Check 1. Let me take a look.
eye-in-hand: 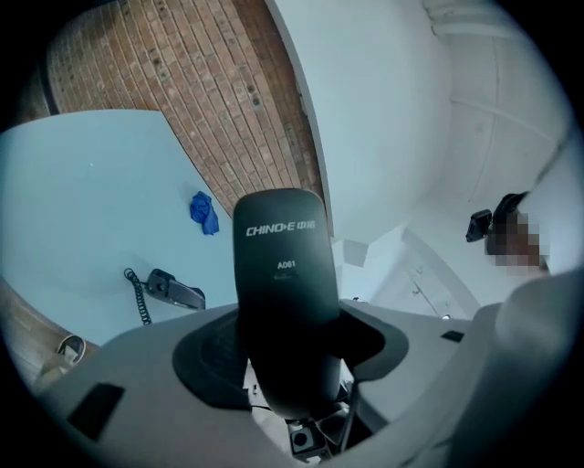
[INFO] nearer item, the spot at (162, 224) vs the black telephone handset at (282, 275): The black telephone handset at (282, 275).
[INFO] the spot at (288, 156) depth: 74.7 cm.
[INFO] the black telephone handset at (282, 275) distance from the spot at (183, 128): 83.7 cm.
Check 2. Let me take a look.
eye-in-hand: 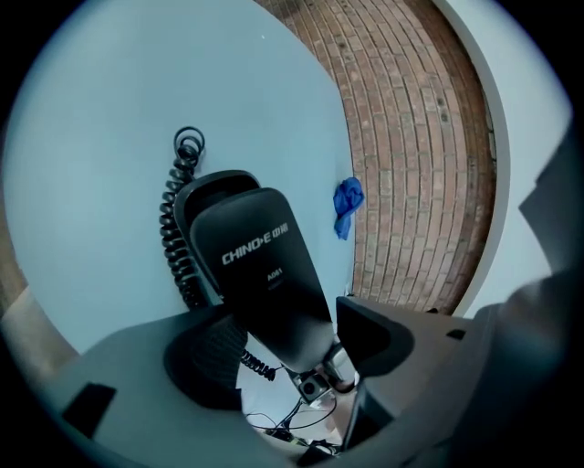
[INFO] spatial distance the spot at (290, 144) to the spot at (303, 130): 6.1 cm.
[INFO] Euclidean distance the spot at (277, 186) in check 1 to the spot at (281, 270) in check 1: 83.9 cm.
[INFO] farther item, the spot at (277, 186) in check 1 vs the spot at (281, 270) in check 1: The spot at (277, 186) in check 1.
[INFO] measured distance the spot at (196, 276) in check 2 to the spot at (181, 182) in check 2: 7.2 cm.
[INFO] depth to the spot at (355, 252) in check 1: 119.6 cm.
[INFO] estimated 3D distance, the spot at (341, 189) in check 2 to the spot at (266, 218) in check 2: 35.1 cm.
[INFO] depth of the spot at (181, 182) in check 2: 7.7 cm.
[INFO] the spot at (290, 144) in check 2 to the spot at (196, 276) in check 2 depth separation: 9.2 cm.
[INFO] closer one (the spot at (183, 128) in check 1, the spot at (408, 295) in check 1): The spot at (183, 128) in check 1.
